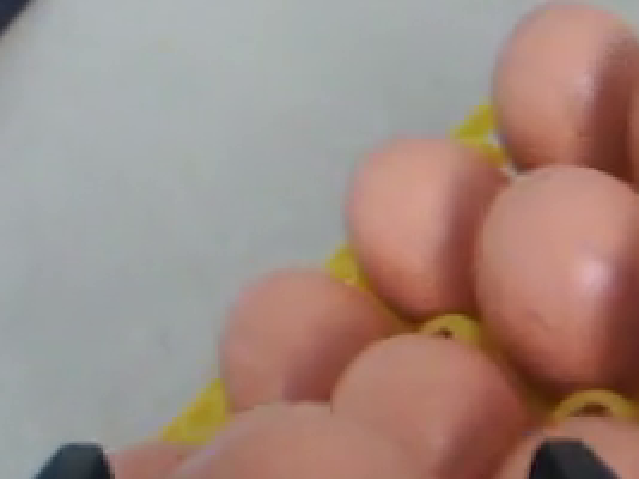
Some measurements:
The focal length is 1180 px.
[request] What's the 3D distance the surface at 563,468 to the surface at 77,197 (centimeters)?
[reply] 46.4 centimeters
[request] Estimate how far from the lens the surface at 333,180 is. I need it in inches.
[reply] 17.3 inches
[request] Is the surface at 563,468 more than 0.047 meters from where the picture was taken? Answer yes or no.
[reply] Yes
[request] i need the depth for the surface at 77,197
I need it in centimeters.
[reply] 55.4 centimeters
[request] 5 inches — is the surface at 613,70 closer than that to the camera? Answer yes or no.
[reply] No
